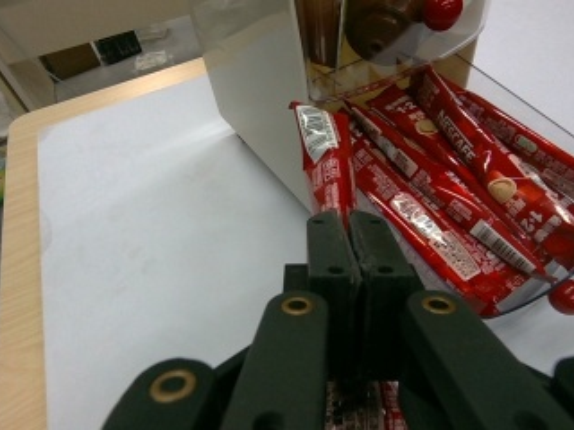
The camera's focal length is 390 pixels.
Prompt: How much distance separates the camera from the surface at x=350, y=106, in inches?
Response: approx. 9.0 in

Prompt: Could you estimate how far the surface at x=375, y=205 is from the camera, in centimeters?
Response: approx. 18.7 cm

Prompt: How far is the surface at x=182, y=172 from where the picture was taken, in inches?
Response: approx. 13.1 in

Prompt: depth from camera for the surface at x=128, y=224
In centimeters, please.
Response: approx. 29.8 cm

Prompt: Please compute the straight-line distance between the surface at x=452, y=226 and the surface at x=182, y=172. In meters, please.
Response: approx. 0.224 m

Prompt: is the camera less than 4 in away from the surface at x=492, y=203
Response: no

